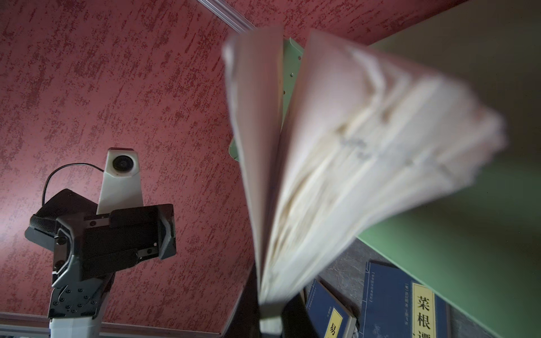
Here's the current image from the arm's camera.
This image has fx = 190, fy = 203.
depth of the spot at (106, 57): 51.6 centimetres.
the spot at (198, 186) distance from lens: 65.6 centimetres.
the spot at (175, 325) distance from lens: 71.1 centimetres.
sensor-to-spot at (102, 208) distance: 24.9 centimetres.
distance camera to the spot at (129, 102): 55.0 centimetres.
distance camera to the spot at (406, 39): 18.9 centimetres.
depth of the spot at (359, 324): 35.9 centimetres.
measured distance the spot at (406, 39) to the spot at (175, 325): 98.7 centimetres.
